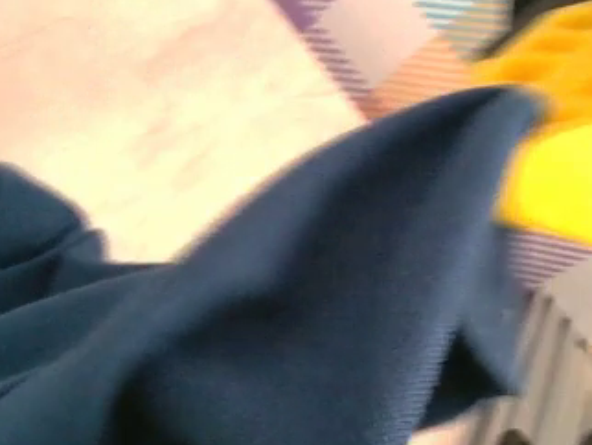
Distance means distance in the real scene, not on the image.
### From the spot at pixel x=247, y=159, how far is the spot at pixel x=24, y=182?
About 20.8 cm

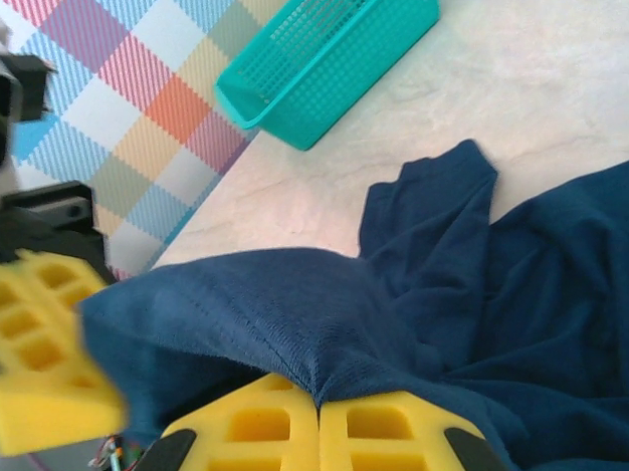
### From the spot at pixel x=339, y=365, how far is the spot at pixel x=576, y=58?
About 44.5 cm

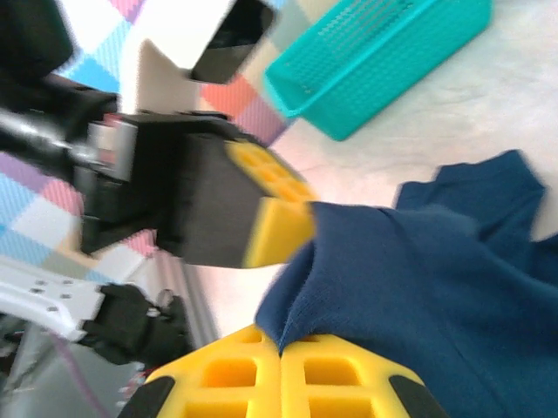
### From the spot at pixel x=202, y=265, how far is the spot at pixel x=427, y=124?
About 40.6 cm

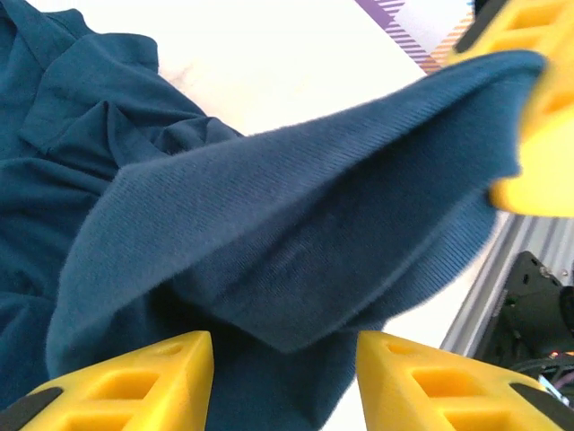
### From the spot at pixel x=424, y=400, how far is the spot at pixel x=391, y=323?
About 29.8 cm

